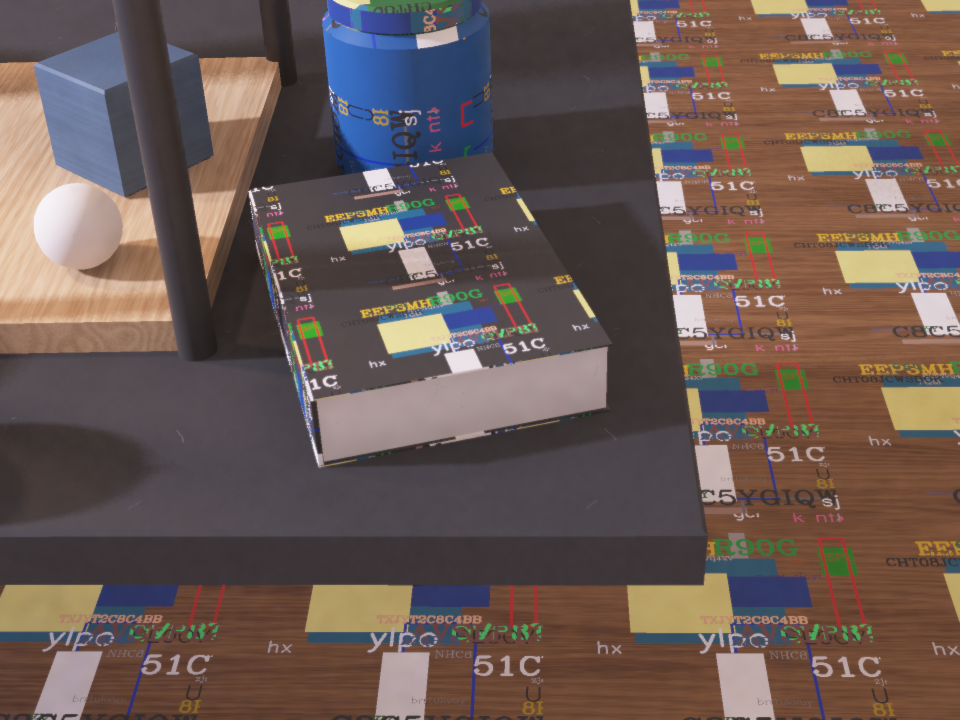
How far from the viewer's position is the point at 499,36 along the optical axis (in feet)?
3.140

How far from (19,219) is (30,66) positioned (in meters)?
0.205

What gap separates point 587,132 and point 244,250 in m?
0.224

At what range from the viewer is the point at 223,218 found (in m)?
0.727

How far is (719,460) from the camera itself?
66.12 inches

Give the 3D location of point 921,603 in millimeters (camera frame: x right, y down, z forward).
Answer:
(460, 253, 1477)

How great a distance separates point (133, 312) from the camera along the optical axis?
65.7cm

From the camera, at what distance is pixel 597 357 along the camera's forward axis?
1.953 feet

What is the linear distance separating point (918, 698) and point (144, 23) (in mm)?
1088

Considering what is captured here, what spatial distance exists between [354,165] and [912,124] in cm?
182.9

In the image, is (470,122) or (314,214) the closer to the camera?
(314,214)

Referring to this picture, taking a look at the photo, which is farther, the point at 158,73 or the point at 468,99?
the point at 468,99

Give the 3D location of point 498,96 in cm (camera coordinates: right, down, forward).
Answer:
(1.1, -16.3, 87.8)

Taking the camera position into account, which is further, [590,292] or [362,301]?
[590,292]

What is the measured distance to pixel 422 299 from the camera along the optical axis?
0.624 meters

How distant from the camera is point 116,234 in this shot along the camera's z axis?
67.8 cm

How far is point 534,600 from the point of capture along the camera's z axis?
1499 millimetres
